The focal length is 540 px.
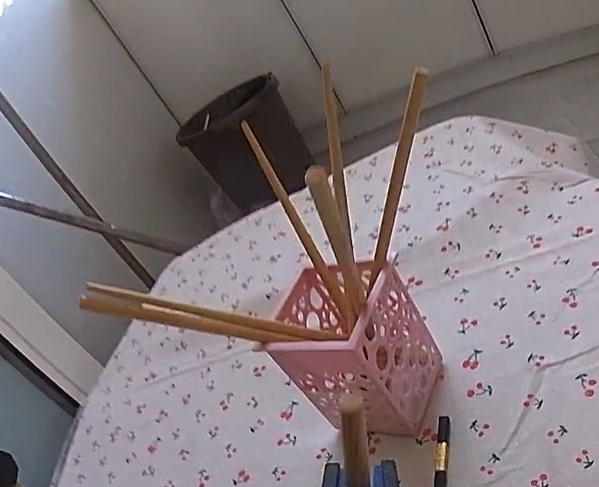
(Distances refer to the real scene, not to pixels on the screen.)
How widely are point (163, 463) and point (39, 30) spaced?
977mm

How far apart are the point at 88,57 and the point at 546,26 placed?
108.1cm

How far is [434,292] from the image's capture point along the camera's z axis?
435mm

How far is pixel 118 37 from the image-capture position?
1.270m

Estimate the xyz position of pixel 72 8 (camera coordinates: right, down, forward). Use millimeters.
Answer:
(-551, -590, 1137)

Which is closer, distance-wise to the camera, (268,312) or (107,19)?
(268,312)

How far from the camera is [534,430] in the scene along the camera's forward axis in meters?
0.292

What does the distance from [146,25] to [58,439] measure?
40.36 inches

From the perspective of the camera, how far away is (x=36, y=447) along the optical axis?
56.6cm

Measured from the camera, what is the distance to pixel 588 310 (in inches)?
13.31

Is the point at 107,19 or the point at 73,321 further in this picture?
the point at 107,19

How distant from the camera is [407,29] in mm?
1214

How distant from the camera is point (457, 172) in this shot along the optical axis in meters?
0.546

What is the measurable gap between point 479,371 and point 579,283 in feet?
0.343

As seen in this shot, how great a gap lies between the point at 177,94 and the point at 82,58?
300 mm

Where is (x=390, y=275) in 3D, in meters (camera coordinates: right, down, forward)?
(0.056, 0.019, 0.328)

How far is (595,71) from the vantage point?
113.2 centimetres

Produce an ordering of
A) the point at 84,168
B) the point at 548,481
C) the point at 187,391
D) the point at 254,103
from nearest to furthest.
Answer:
the point at 548,481, the point at 187,391, the point at 84,168, the point at 254,103

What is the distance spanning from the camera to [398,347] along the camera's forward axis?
0.328 metres

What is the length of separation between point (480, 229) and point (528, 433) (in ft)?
0.694

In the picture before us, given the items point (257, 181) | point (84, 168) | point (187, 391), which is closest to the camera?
point (187, 391)

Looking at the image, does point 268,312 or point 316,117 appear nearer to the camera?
point 268,312

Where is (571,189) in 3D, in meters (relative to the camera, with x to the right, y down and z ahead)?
(0.246, -0.059, 0.450)
